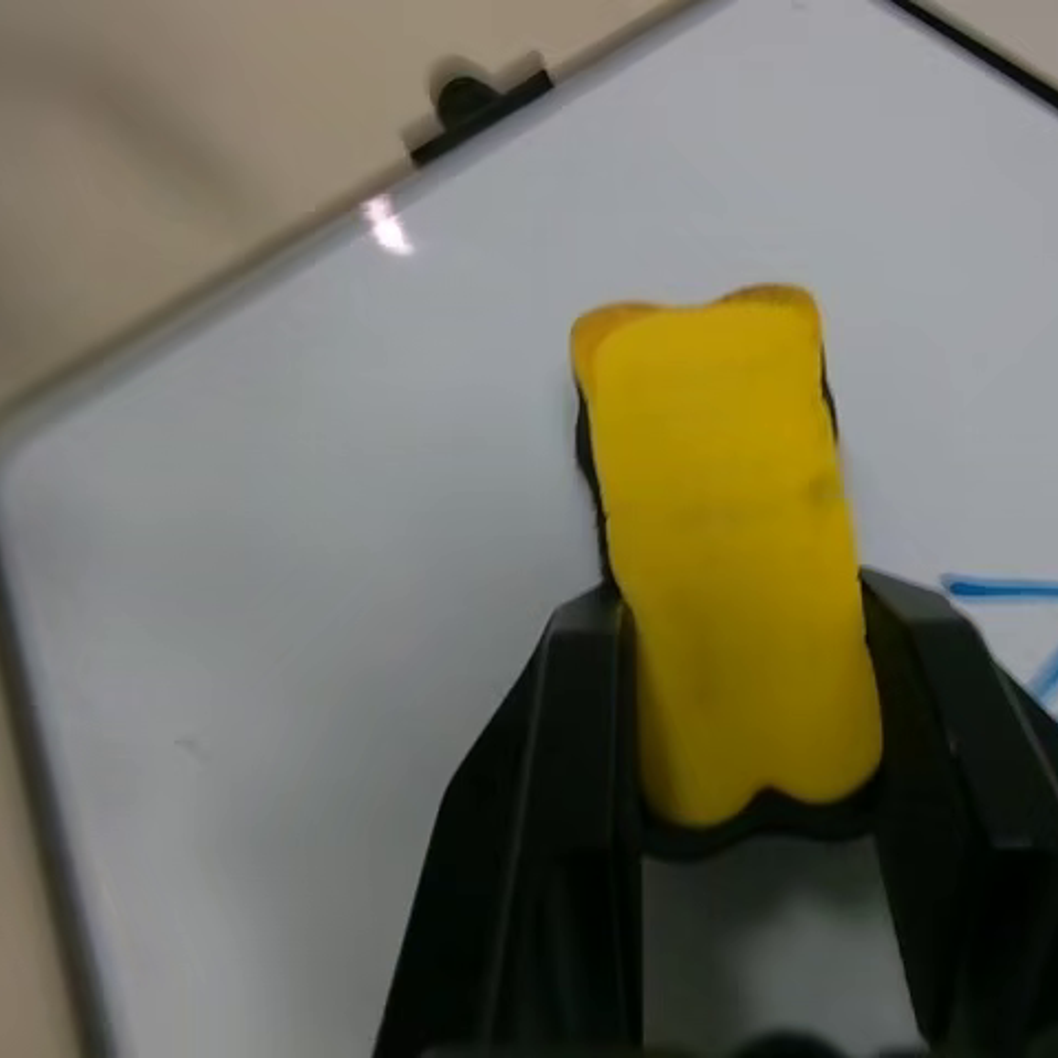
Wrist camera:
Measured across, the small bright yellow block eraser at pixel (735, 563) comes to 26 millimetres.
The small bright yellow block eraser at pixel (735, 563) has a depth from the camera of 91 millimetres.
